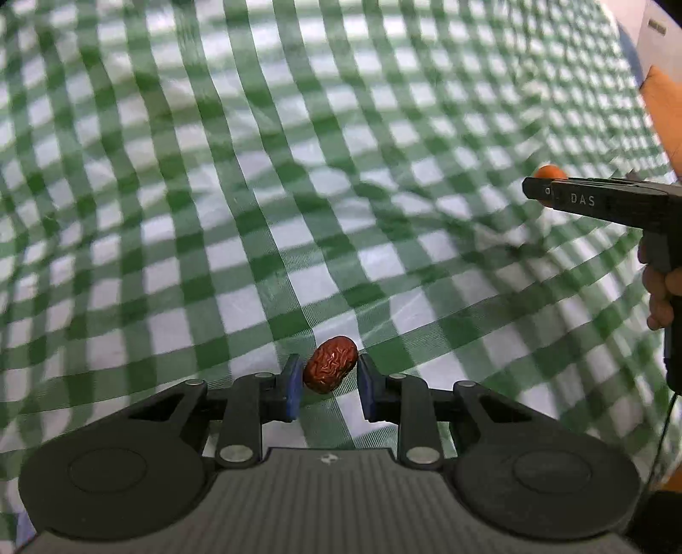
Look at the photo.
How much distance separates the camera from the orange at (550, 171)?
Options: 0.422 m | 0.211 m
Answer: 0.211 m
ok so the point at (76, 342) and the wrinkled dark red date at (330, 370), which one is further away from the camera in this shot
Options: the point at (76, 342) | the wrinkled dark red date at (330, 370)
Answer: the point at (76, 342)
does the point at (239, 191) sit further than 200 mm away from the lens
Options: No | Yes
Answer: Yes
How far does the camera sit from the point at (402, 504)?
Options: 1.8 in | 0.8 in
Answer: 1.8 in
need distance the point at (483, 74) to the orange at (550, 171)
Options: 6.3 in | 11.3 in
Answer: 11.3 in
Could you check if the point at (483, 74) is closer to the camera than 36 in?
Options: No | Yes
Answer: Yes
